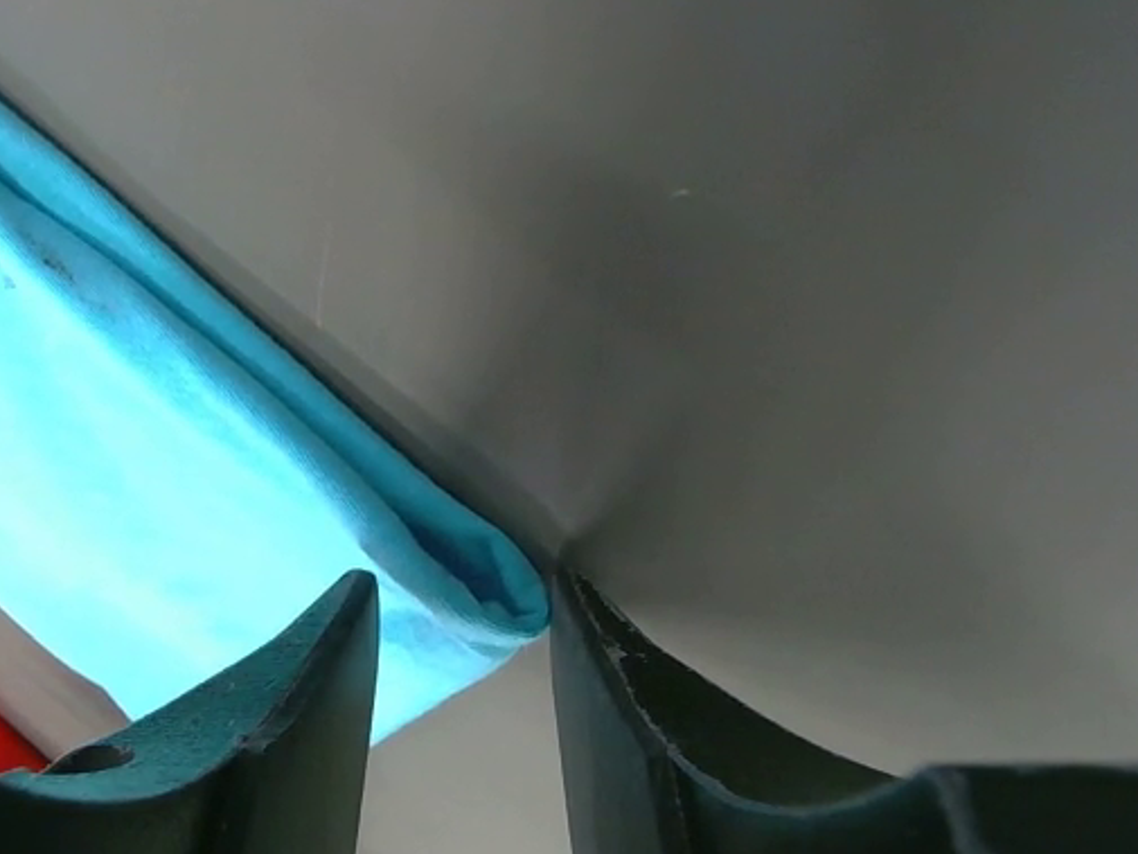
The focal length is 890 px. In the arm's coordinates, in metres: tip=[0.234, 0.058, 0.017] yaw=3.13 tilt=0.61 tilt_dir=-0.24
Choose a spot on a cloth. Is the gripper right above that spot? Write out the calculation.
Cloth: at (98, 436)
Going straight down, the gripper lands at: (464, 584)
Gap right in the picture ≈ -0.087 m
Gap up in the picture ≈ -0.004 m
Picture right, in the arm's axes = (cos(yaw), sin(yaw)) = (cos(3.13), sin(3.13)) = (-1.000, 0.012)
Picture up, in the arm's axes = (-sin(yaw), cos(yaw)) = (-0.012, -1.000)
Move = gap right * picture right + gap up * picture up = -0.087 * (-1.000, 0.012) + (-0.004) * (-0.012, -1.000) = (0.087, 0.003) m
Goal = tip + move = (0.234, 0.058) + (0.087, 0.003) = (0.321, 0.061) m
Distance to move = sqrt(0.087^2 + 0.003^2) = 0.087 m
Lined up (within 0.02 m)? 0.087 >= 0.02, so no
